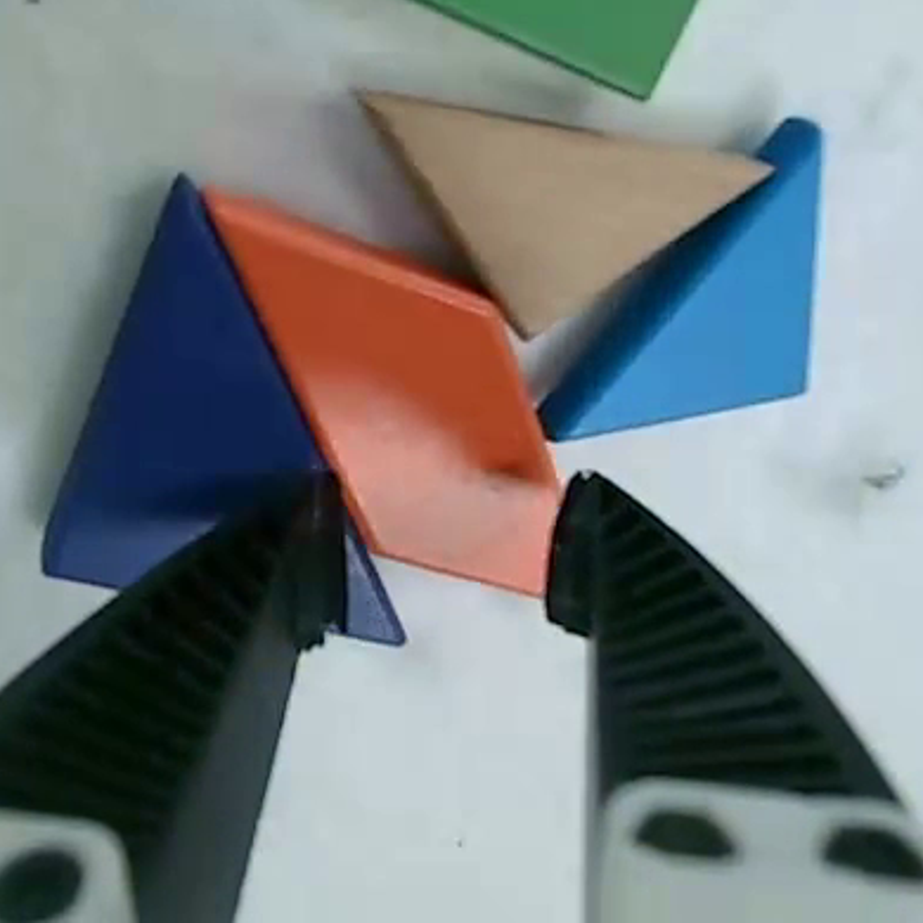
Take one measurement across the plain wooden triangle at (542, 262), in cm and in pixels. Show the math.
Physical span ≈ 2.4 cm
Edge pixels: (530, 338), (566, 128)
Span in pixels = √((566 − 530)² + (338 − 128)²) = 213 px
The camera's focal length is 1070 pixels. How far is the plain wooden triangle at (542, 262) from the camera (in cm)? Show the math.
Depth = focal length × physical span / span in pixels = 1070 × 2.4 / 213 = 12.1 cm
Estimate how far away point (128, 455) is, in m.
0.12
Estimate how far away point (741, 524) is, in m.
0.16
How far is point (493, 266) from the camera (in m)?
0.12
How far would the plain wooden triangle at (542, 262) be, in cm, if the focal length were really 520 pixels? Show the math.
Depth = focal length × physical span / span in pixels = 520 × 2.4 / 213 = 5.9 cm
